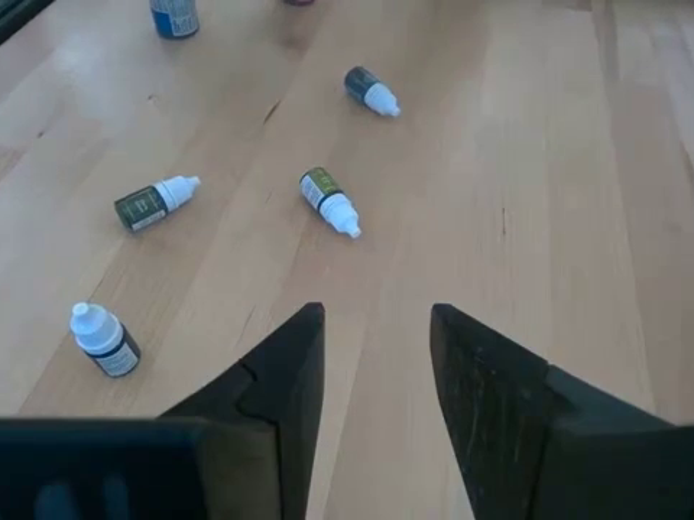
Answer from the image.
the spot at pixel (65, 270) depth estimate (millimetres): 240
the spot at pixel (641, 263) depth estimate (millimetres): 268
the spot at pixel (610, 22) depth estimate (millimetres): 424
